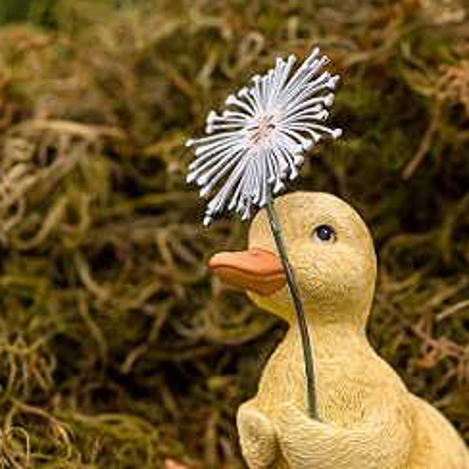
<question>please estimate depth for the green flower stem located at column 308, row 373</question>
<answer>48.6 centimetres.</answer>
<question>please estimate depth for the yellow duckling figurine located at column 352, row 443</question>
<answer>47.8 centimetres.</answer>
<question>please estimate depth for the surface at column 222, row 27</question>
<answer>60.4 centimetres.</answer>
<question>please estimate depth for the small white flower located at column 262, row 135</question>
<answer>47.4 centimetres.</answer>
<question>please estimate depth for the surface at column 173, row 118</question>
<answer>61.8 centimetres.</answer>
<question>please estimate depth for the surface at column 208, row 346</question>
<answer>58.9 centimetres.</answer>
